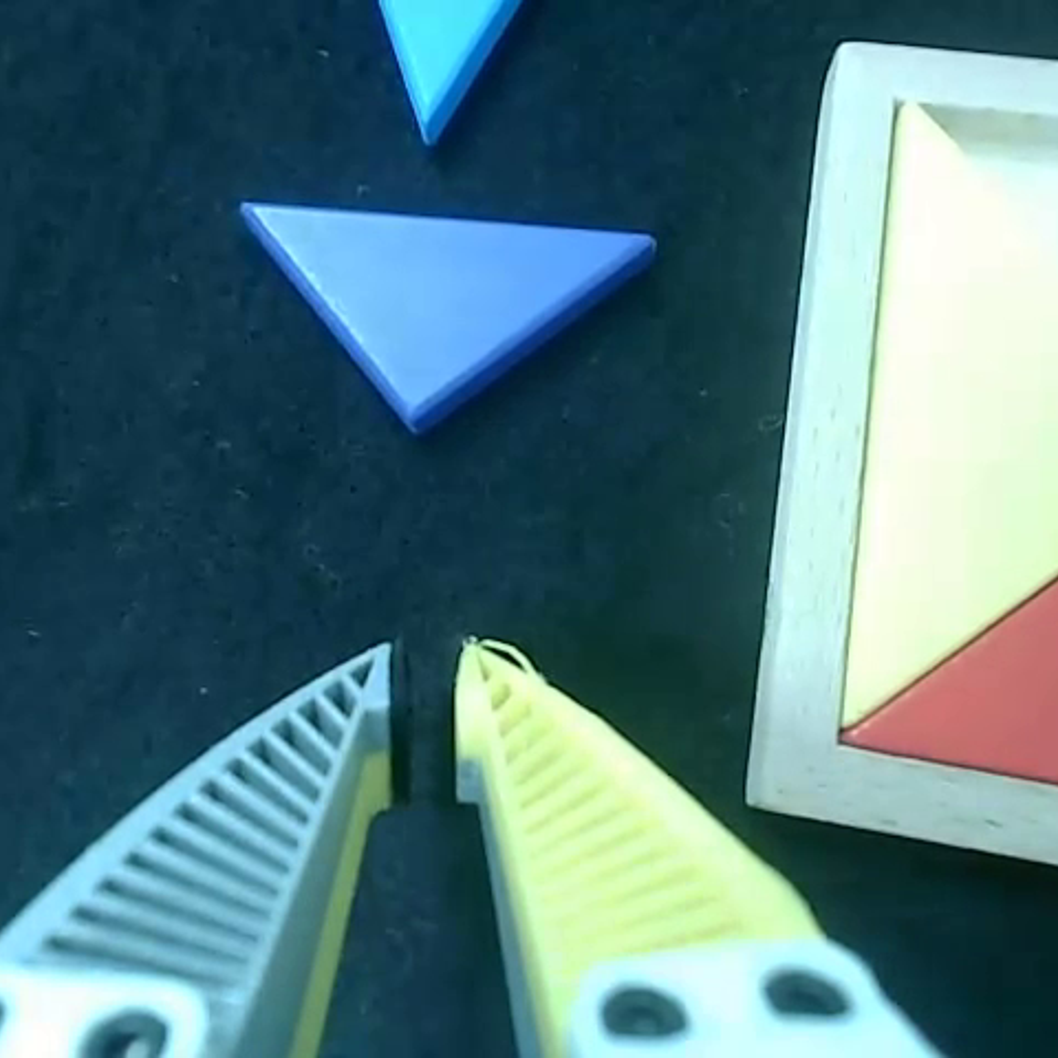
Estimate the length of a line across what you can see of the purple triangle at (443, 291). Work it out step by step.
Real size ≈ 3.2 cm
Edges: (432, 425), (449, 219)
Apparent size = √((449 - 432)² + (425 - 219)²) = 207 px
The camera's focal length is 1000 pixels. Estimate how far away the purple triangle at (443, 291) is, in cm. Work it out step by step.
Distance = focal length · real size / apparent size = 1000 · 3.2 / 207 = 15.5 cm
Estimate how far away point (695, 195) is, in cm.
16.1
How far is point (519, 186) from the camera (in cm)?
16.5
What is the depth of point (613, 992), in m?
0.07
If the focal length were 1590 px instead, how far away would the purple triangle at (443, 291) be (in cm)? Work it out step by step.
Distance = focal length · real size / apparent size = 1590 · 3.2 / 207 = 24.6 cm
